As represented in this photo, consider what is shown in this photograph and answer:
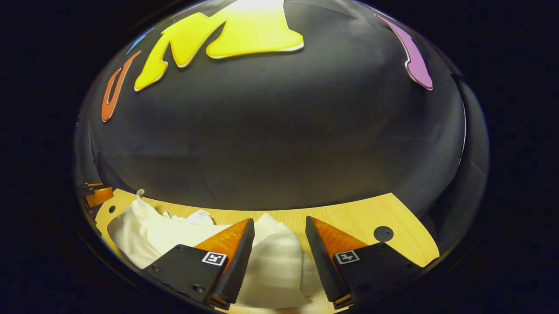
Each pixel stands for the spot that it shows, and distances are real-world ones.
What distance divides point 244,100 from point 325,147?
15.9cm

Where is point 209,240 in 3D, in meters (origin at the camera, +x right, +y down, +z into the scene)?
(-0.060, 0.077, 0.089)

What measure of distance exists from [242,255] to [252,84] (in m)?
0.23

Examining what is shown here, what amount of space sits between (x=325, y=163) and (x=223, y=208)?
26.0cm

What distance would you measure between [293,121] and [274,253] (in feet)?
0.83

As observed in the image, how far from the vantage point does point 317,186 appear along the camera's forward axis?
0.28 metres

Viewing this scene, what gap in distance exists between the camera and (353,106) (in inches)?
7.70

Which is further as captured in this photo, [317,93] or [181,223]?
[181,223]

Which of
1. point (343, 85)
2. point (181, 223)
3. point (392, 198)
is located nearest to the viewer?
point (343, 85)

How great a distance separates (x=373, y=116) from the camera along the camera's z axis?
0.672 feet

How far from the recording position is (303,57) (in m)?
0.16

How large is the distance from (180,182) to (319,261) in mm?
326

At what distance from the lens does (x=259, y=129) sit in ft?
0.70

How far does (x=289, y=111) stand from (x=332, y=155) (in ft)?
0.38

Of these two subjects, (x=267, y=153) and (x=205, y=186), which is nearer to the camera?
(x=267, y=153)

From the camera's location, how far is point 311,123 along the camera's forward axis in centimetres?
21.1

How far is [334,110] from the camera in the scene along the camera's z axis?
0.20 m

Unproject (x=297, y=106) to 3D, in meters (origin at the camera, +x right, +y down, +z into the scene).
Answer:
(0.026, -0.093, 0.196)

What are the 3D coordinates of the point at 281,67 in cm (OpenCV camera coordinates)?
(0.2, -15.7, 16.5)

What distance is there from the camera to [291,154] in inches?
9.34

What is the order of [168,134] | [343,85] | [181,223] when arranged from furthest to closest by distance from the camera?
1. [181,223]
2. [168,134]
3. [343,85]

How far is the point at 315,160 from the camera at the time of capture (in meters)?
0.25

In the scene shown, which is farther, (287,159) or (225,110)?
(287,159)
